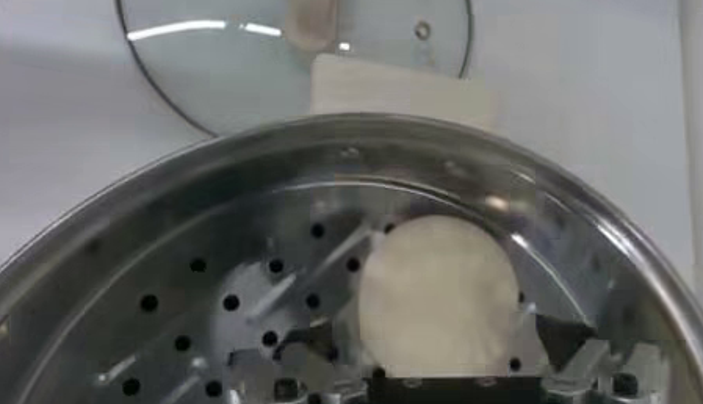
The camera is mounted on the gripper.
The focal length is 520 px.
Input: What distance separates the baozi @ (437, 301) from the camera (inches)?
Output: Around 8.4 in.
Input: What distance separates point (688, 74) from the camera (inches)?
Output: Around 19.2 in.
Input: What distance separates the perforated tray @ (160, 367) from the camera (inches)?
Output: Around 8.8 in.
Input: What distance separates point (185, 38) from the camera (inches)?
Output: Around 16.5 in.
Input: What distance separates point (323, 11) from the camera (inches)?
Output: Around 15.4 in.
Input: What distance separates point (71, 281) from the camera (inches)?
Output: Around 7.8 in.
